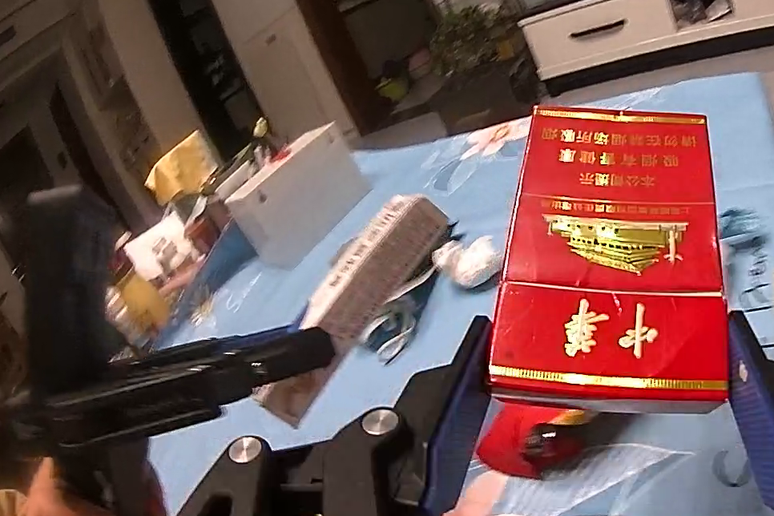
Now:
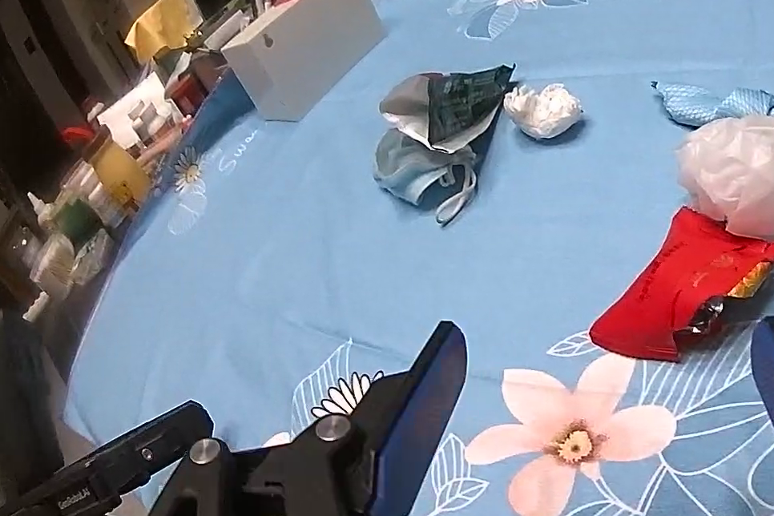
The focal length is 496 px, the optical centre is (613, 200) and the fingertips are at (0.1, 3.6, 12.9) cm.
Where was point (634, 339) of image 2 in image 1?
[504, 458]
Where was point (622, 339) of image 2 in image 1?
[497, 458]
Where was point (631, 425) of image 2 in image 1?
out of view
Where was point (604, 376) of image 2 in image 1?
[482, 489]
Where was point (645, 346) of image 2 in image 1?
[512, 465]
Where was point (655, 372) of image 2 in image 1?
[521, 487]
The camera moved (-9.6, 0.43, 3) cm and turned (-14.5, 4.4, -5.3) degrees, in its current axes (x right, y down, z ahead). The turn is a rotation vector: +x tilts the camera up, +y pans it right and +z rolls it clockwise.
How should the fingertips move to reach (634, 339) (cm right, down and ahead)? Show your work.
In image 1: (504, 458)
Lens distortion: too large to triangulate
Depth by eye ≈ 21.9 cm
Right of the camera ≈ 0.9 cm
Down from the camera ≈ 6.3 cm
Offset = (right, down, depth) - fingertips = (0.9, 6.3, 21.9) - (0.1, 3.6, 12.9) = (0.8, 2.7, 9.0) cm
Between the fingers? no
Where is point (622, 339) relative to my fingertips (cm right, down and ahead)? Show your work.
In image 1: (497, 458)
Lens distortion: too large to triangulate
Depth by eye ≈ 22.2 cm
Right of the camera ≈ 0.4 cm
Down from the camera ≈ 6.4 cm
Offset = (right, down, depth) - fingertips = (0.4, 6.4, 22.2) - (0.1, 3.6, 12.9) = (0.3, 2.8, 9.3) cm
Between the fingers? no
